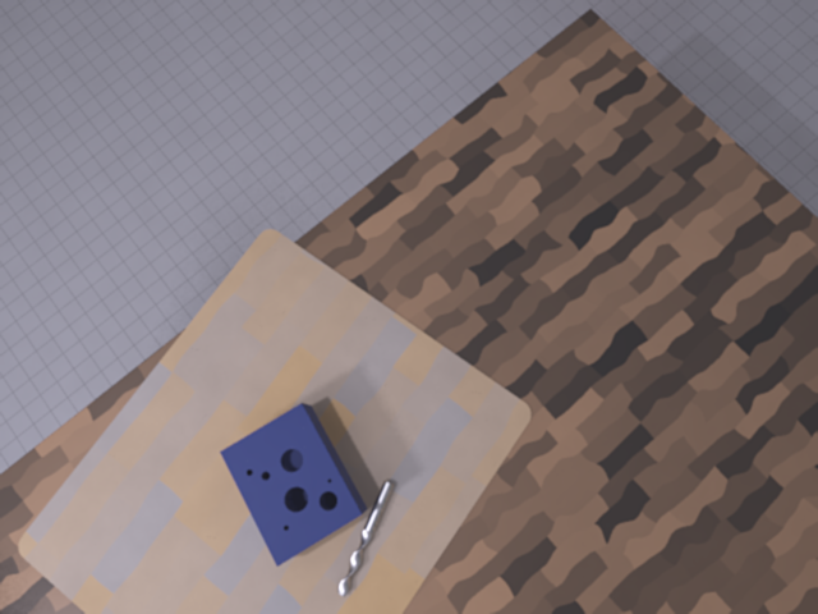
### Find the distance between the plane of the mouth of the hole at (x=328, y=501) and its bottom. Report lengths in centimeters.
3.2

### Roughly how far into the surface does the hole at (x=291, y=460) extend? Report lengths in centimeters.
1.7

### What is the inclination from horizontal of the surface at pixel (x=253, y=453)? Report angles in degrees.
0

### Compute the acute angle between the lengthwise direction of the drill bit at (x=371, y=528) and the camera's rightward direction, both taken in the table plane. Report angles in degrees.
66

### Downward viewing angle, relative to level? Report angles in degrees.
77

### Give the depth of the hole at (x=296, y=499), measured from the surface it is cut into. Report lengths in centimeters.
3.4

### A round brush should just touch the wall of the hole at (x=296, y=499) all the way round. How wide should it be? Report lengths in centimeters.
2.6

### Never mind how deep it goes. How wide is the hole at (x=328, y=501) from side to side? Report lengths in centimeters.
2.0

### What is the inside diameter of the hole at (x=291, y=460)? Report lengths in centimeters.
2.5

